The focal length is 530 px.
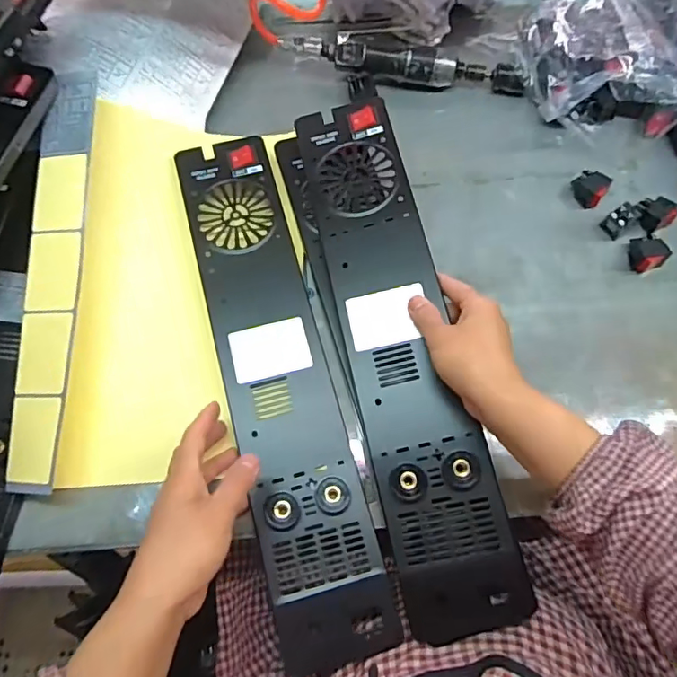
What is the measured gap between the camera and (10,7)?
1.372 feet

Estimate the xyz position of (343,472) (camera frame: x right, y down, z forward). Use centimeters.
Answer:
(0.4, 11.7, 45.9)

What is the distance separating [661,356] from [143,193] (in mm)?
535

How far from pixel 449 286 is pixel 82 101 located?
0.382m

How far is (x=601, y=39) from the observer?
53.4cm

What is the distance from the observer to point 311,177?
0.538m

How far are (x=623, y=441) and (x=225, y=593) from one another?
1.411ft

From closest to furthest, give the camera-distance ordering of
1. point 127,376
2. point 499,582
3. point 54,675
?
point 54,675 → point 499,582 → point 127,376

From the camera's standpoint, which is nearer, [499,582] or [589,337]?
[499,582]

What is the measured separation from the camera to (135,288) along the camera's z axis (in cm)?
50.3

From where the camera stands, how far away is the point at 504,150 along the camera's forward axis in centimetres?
61.0

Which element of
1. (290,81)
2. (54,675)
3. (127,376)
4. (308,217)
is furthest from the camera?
(290,81)

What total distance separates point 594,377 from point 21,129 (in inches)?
22.68

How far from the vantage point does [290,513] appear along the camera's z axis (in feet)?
1.457

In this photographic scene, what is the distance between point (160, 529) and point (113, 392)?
0.178 m

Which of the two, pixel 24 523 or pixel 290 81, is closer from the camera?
pixel 24 523

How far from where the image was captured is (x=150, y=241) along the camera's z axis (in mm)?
522

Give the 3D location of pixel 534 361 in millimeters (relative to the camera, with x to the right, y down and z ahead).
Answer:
(191, 22, 515)

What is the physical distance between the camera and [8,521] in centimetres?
45.1

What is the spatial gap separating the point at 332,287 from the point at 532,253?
0.735 feet

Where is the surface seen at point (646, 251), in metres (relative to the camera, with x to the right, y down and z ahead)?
(0.312, -0.088, 0.535)

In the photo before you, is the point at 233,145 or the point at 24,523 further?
the point at 233,145

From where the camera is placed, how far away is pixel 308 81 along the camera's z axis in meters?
0.703
